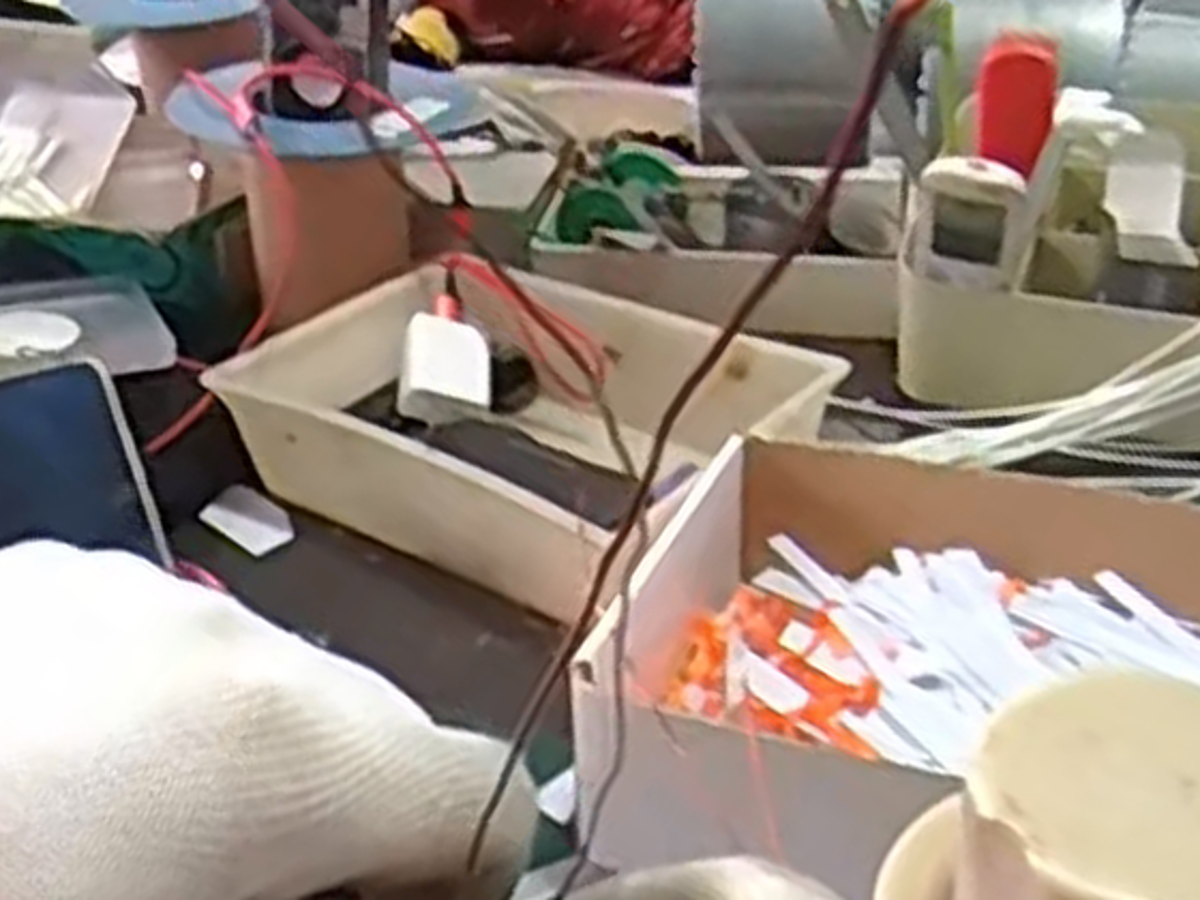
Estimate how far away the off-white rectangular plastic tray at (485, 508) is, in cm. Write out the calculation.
Opposite edges: (202, 379), (846, 367)
Real size ≈ 29.6 cm
Apparent size = √((846 - 202)² + (379 - 367)²) = 644 px
Focal length ≈ 1630 px
Depth = focal length · real size / apparent size = 1630 · 29.6 / 644 = 74.9 cm
